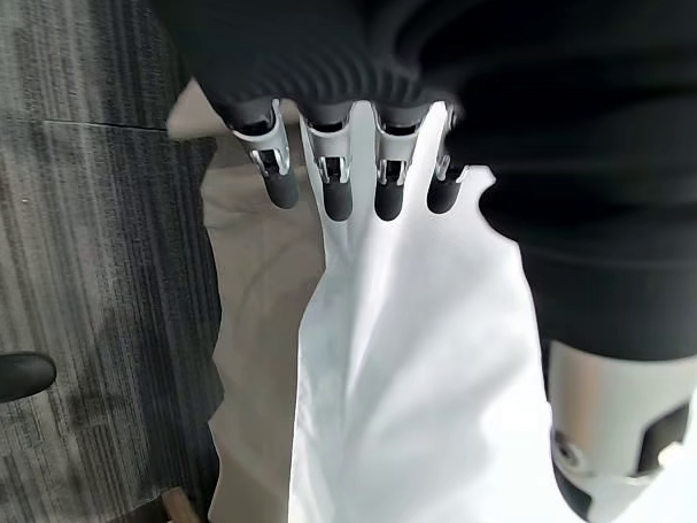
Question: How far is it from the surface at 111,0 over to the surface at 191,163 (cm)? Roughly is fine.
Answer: 25 cm

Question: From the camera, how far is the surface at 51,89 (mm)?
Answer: 535 mm

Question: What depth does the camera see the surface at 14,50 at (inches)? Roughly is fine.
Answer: 20 in

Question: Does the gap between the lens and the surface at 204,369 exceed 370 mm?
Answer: yep

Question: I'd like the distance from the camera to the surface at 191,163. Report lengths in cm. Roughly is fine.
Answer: 65 cm

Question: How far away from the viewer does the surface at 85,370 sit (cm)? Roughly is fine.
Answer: 60 cm

